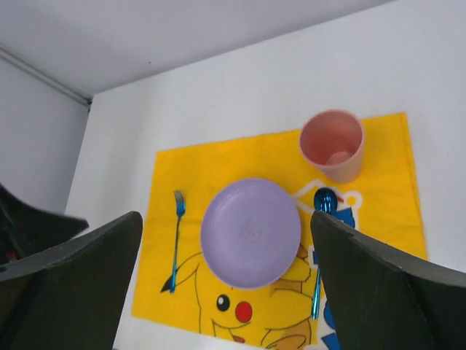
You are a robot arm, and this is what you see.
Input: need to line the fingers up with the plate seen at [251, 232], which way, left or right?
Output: right
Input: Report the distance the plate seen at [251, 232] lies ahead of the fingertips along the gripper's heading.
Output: 0.183 metres
